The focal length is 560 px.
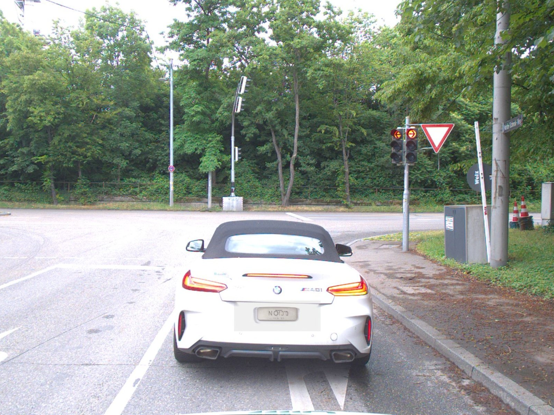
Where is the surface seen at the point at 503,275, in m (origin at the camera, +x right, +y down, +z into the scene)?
(4.12, 1.19, 10.28)

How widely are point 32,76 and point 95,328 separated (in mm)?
36512

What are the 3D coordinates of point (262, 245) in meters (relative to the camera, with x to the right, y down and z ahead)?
(-0.13, 0.32, 4.93)

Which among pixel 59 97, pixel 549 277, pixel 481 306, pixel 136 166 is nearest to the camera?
pixel 481 306

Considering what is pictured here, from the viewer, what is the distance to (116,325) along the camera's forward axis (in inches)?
265

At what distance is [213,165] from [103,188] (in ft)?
27.9

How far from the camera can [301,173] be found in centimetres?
4401

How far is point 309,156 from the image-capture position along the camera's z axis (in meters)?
40.4

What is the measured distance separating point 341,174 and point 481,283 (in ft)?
101

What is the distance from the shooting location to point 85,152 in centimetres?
3812

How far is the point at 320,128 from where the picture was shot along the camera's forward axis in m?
39.4

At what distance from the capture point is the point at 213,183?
1647 inches

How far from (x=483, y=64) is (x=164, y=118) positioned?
37.4 metres

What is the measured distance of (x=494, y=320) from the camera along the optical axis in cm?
694

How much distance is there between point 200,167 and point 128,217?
12585 mm

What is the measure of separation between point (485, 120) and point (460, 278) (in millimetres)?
36451

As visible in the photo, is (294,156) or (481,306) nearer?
(481,306)

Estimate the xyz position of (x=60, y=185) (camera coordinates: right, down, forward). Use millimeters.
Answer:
(-16063, -1532, 41097)

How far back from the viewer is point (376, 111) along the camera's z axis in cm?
4387

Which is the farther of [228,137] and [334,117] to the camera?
[228,137]

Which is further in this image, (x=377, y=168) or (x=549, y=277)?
(x=377, y=168)

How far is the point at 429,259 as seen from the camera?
13311mm

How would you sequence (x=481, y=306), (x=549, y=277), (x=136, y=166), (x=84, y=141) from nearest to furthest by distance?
1. (x=481, y=306)
2. (x=549, y=277)
3. (x=84, y=141)
4. (x=136, y=166)
